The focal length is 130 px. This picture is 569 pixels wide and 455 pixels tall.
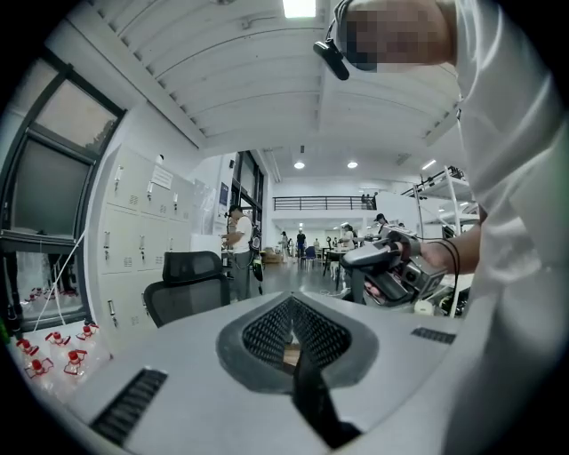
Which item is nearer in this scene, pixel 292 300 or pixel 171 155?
pixel 292 300

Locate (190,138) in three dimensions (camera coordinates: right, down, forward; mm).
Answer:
(-1407, -1322, 1517)

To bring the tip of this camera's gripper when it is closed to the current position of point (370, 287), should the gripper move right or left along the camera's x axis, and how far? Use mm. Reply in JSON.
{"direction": "right", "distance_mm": 127}

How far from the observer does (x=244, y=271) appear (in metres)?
1.843

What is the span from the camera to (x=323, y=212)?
5656mm

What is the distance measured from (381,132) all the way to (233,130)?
7.441 ft

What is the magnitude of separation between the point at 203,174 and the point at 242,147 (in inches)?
32.36

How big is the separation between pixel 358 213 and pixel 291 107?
17.615 feet

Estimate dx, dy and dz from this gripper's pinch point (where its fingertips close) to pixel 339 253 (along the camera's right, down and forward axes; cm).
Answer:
(101.1, 45.2, 234.7)

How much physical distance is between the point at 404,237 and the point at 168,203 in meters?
1.521

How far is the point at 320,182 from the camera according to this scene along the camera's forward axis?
5906mm

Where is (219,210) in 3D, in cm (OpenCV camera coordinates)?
(-132.3, -34.4, 248.4)

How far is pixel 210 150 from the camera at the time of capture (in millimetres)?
1817

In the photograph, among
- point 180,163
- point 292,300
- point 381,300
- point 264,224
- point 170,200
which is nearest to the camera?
point 292,300

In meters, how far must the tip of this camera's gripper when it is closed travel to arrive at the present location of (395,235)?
0.225

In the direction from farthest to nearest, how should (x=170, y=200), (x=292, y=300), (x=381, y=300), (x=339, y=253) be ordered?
(x=339, y=253), (x=170, y=200), (x=381, y=300), (x=292, y=300)

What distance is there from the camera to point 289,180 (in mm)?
6023

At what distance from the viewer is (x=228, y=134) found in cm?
175.4

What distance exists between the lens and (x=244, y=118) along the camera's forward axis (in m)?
1.531

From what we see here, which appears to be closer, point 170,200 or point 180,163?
point 170,200

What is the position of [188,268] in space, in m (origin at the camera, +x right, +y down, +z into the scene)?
(-0.519, 0.222, 0.611)

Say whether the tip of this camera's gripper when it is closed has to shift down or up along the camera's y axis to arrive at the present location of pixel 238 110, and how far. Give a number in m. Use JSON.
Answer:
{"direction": "up", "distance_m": 1.598}

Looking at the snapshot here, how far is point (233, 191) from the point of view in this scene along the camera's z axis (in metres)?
3.791

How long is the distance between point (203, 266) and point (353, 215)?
604.7 cm

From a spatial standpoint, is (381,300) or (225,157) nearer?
(381,300)

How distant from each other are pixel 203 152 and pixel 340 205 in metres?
5.365

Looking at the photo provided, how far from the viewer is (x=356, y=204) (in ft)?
18.513
